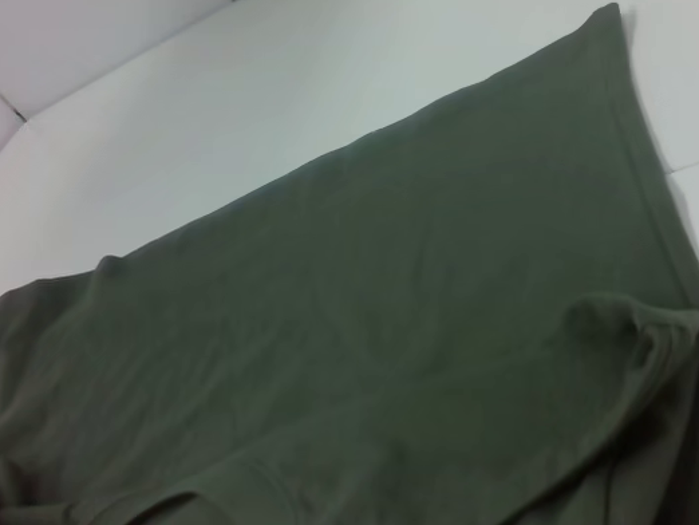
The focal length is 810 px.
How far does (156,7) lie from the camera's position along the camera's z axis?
1.030 meters

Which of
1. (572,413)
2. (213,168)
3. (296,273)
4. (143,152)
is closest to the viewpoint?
(572,413)

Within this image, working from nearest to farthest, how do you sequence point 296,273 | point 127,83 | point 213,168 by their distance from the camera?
1. point 296,273
2. point 213,168
3. point 127,83

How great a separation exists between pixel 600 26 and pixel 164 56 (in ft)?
2.156

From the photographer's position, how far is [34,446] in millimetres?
503

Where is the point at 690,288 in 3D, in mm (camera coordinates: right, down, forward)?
(130, 10, 308)

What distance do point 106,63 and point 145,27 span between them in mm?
87

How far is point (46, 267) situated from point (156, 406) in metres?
0.319

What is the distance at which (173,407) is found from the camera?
450 millimetres

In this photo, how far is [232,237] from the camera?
0.560 m

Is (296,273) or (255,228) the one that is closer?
(296,273)

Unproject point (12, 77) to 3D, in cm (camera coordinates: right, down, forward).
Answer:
(-46.0, -25.3, 114.7)

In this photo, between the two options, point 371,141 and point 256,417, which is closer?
point 256,417

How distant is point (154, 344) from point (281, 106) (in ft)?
0.853

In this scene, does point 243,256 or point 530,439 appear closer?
point 530,439

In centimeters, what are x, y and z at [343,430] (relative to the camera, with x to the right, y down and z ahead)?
(-0.3, 7.4, 35.7)

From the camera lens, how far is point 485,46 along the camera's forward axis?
55.5 cm

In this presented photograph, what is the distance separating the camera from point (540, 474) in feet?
0.925

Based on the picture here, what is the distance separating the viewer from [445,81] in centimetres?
55.1

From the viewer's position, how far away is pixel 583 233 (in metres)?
0.364

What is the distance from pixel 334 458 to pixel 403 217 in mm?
160

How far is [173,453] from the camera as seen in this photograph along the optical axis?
41.6 cm

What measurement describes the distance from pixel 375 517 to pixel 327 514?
0.080 feet
